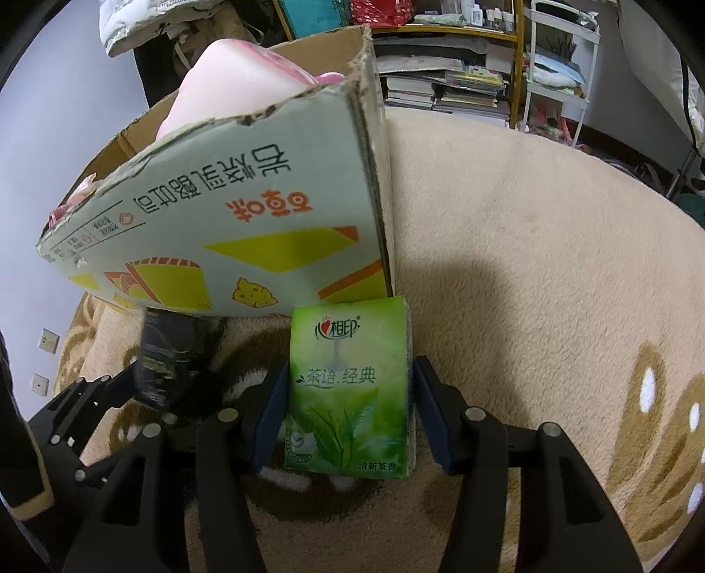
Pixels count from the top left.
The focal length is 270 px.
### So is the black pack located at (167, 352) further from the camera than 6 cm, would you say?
yep

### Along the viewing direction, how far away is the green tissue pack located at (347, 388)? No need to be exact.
10 cm

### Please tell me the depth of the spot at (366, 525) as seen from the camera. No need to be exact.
10 cm

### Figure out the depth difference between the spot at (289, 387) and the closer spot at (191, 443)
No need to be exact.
5 cm

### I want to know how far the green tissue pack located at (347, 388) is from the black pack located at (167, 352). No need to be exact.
12 cm

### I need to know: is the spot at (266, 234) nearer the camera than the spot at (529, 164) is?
yep

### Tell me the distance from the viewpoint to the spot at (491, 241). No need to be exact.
15 cm

